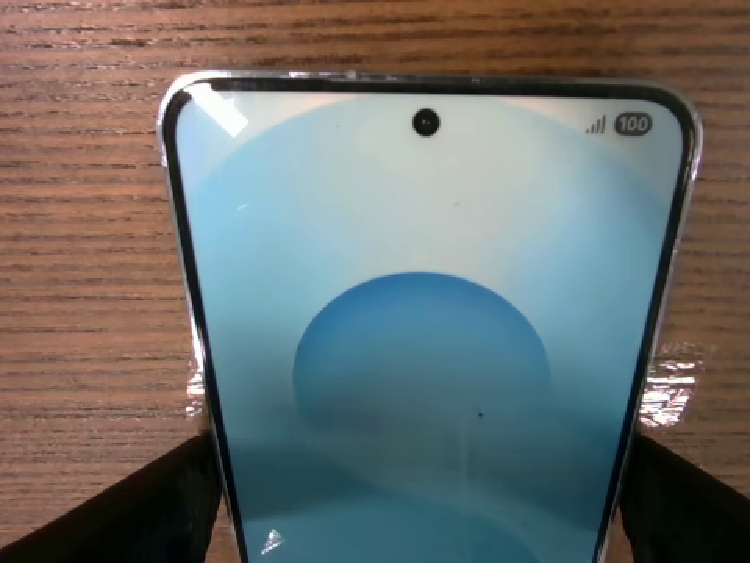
What vertical offset, in the gripper frame, lies between the phone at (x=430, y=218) and the gripper's approach axis?

5.0 centimetres up

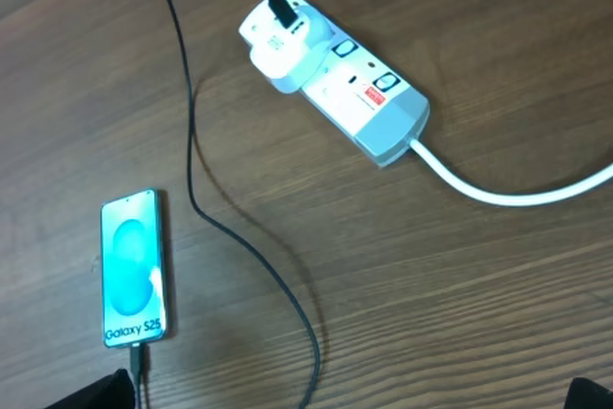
What vertical offset, in the gripper frame, lies between the black connector at (x=284, y=13) and the gripper's approach axis?

8.5 centimetres up

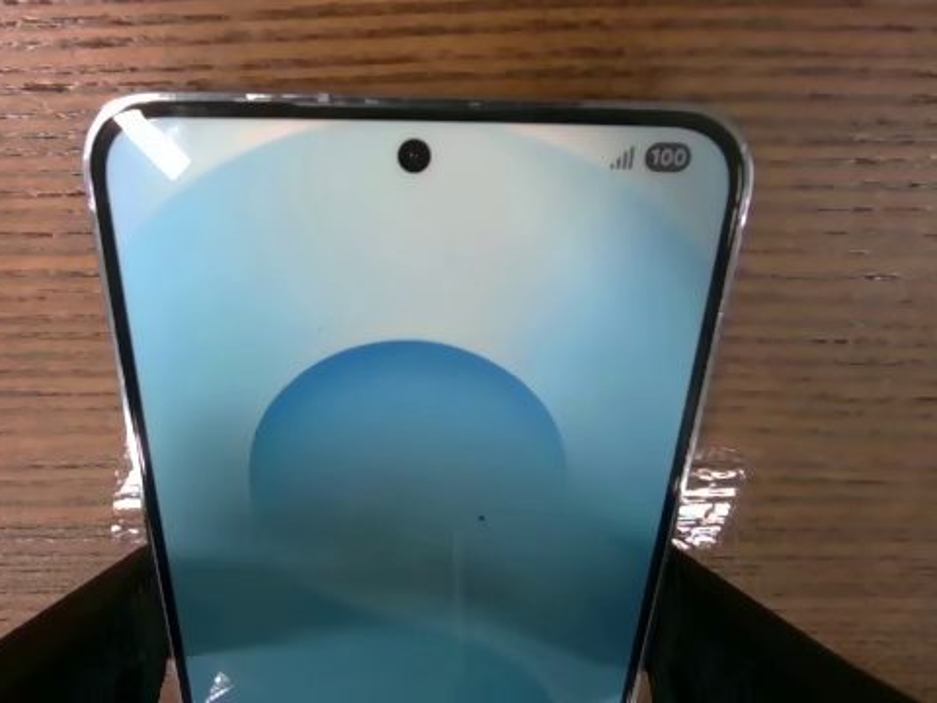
What vertical offset, in the gripper frame, lies between the phone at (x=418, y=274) and the gripper's approach axis?

4.9 centimetres up

